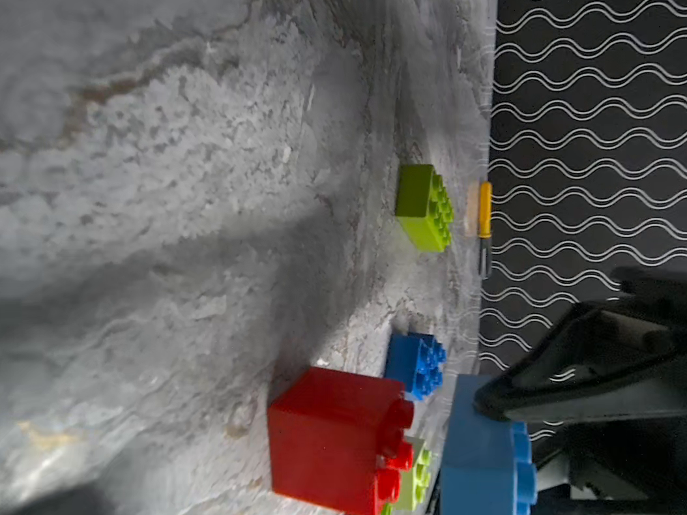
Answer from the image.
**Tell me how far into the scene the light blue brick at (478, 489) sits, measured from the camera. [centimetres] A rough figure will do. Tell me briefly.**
Somewhere near 13 cm.

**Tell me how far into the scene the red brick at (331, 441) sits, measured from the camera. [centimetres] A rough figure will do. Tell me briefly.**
Somewhere near 14 cm.

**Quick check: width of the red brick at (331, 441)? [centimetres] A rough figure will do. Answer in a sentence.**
My estimate is 4 cm.

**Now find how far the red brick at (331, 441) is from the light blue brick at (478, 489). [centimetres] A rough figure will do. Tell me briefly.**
Straight line: 5 cm.

